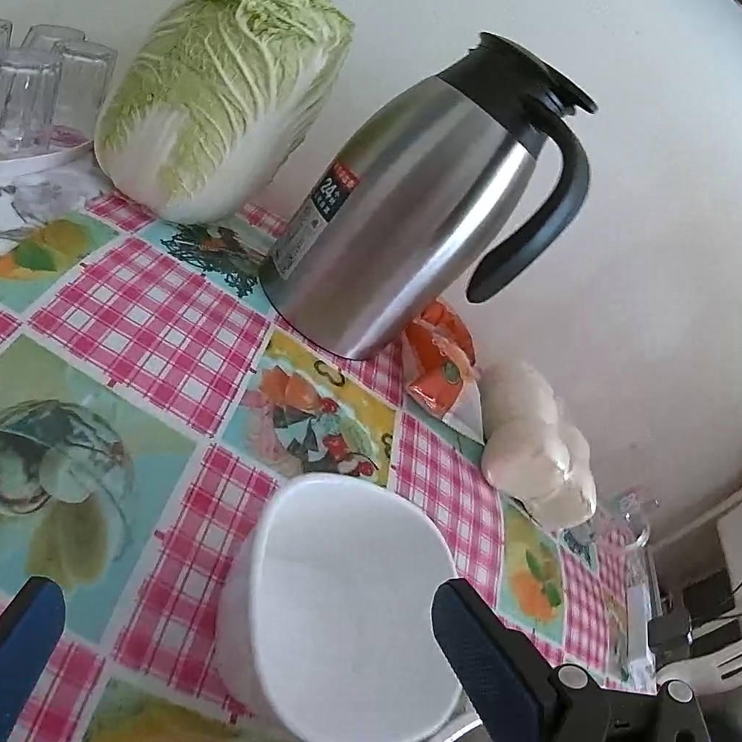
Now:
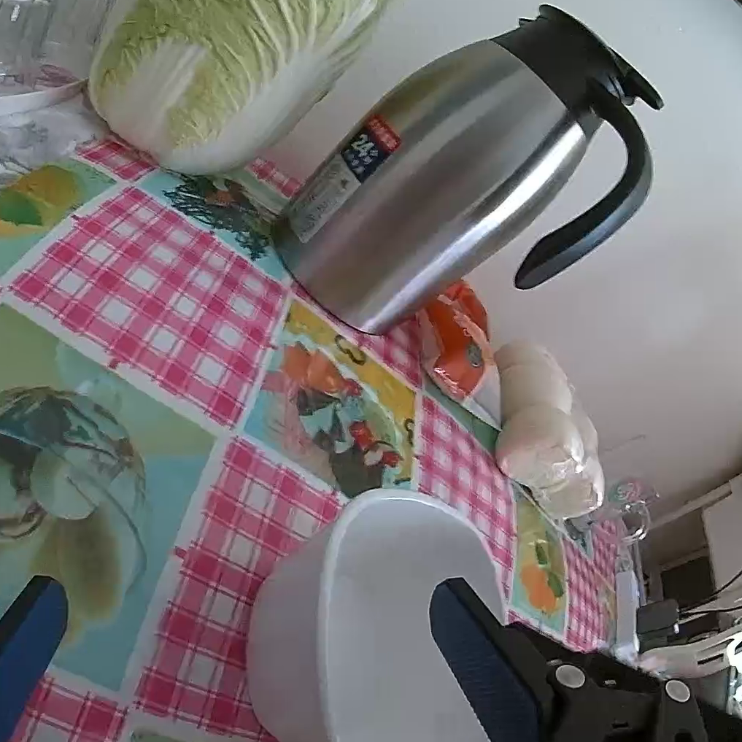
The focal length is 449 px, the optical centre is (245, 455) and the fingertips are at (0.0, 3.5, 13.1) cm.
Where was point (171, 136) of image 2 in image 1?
[164, 191]
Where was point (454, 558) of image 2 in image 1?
[389, 537]
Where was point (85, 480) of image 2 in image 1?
[83, 472]
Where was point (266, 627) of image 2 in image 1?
[231, 604]
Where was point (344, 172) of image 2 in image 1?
[314, 213]
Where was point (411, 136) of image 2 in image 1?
[370, 174]
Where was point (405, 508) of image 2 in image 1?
[335, 489]
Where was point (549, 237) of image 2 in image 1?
[494, 251]
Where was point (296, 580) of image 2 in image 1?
[247, 561]
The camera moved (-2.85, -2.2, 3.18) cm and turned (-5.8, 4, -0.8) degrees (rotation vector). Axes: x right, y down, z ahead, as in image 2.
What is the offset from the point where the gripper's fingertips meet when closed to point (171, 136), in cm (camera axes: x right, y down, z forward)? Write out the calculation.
Same point in image 1: (164, 191)
Lens distortion: large, but it mostly cancels out here
Without the rotation = (164, 191) rotated by (5.8, -4, 0.8) degrees = (129, 119)
Disparity in x = 129 - 171 = -42 px
Pixels from centre = 129 - 245 = -116 px
Depth = (focal length × move right - pixels from centre × move ahead) / disparity = (449 × (-2.85) - (-116) × 3.18) / (-42) = (-1279.65 - (-368.88)) / (-42) = -910.77 / (-42) = 21.7 cm
Right of the camera ≈ -4.4 cm
Down from the camera ≈ -19.1 cm
Offset = (right, down, depth) - fingertips = (-4.4, -19.1, 21.7) - (0.0, 3.5, 13.1) = (-4.4, -22.6, 8.6) cm
Would closing now pinch that exact spot? no
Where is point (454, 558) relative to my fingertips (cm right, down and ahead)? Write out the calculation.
Same point in image 1: (389, 537)
Lens distortion: too large to triangulate
Depth ≈ 17.2 cm
Right of the camera ≈ 8.8 cm
Down from the camera ≈ 4.3 cm
Offset = (right, down, depth) - fingertips = (8.8, 4.3, 17.2) - (0.0, 3.5, 13.1) = (8.8, 0.8, 4.1) cm
Would closing now pinch that exact spot? no
